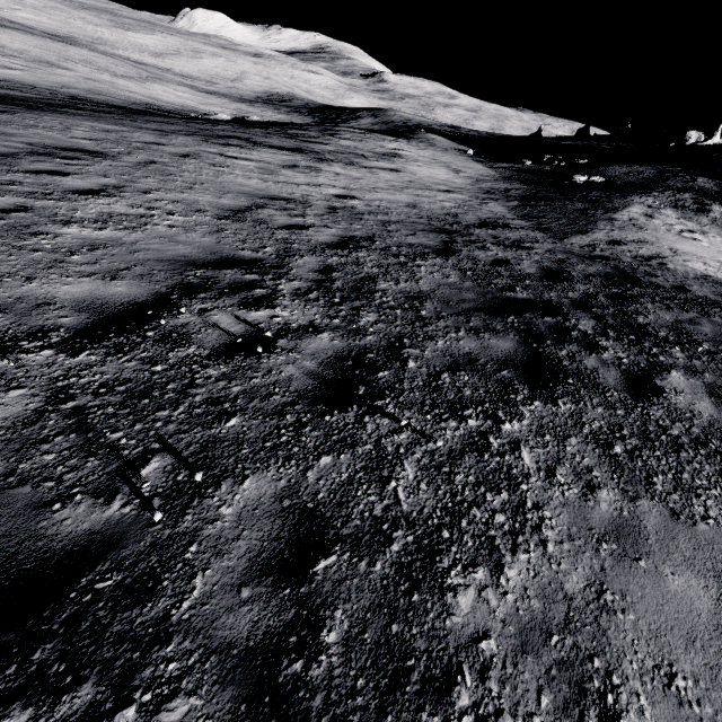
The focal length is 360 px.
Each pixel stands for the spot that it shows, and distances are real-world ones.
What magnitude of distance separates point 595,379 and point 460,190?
1316 cm

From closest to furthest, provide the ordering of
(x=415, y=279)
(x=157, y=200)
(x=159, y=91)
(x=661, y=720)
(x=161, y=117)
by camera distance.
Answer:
(x=661, y=720) < (x=415, y=279) < (x=157, y=200) < (x=161, y=117) < (x=159, y=91)

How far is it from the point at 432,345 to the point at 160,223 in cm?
454

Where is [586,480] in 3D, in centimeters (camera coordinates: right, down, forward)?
(162, 86, 260)

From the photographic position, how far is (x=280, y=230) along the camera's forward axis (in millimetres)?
6434

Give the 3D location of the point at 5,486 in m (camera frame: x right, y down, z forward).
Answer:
(-1.92, 0.68, 1.95)

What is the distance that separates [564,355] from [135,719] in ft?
14.9

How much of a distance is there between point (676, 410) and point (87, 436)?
5.04m

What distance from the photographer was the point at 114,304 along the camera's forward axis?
3506 mm

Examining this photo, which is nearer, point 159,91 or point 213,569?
point 213,569

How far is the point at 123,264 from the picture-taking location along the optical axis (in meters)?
4.19

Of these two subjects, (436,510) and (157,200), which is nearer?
(436,510)

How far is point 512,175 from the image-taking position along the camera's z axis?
22594 mm

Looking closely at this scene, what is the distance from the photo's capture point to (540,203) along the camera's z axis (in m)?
14.8

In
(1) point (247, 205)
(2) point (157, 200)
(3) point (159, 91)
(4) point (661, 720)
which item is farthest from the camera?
(3) point (159, 91)

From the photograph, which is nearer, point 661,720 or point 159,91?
point 661,720

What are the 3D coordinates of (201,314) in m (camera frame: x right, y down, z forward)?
(-1.62, -0.48, 3.67)

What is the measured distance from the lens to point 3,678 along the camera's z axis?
1.33 metres

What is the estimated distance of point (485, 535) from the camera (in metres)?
2.11

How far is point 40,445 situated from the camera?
2.19m

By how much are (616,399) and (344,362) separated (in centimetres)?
272

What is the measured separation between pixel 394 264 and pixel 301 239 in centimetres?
167

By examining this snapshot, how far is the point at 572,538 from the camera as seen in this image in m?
2.18
